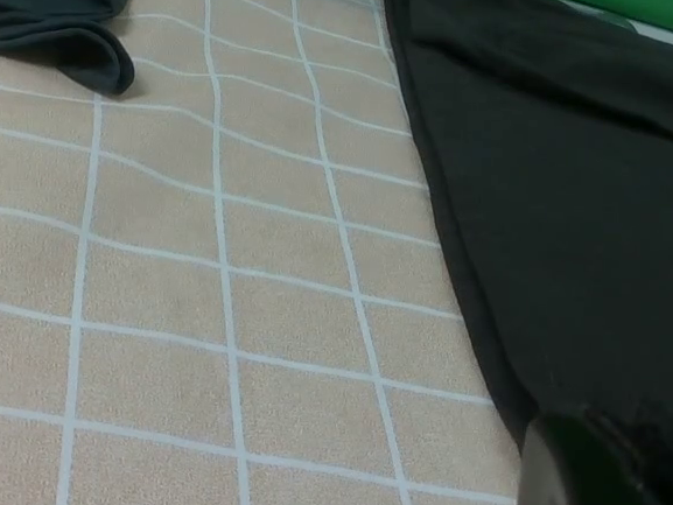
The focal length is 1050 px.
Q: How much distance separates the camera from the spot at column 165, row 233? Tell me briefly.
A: Estimated at 0.346m.
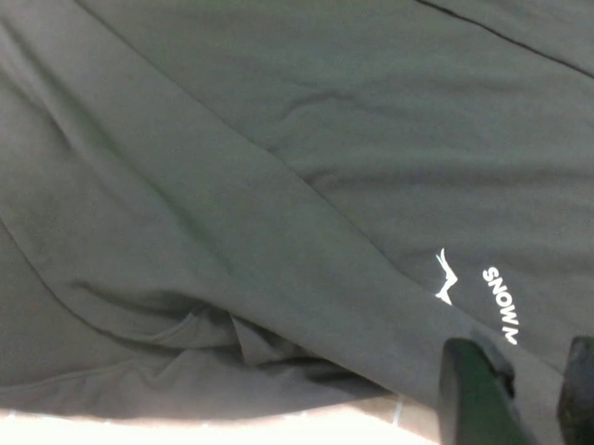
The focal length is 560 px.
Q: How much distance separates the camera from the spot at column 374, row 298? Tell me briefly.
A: Estimated at 0.314m.
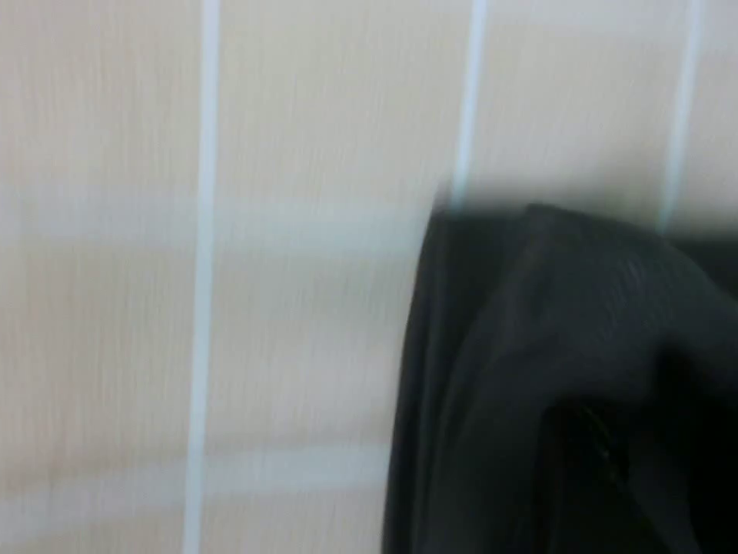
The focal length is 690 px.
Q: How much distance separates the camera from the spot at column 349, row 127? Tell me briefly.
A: Estimated at 0.130m.
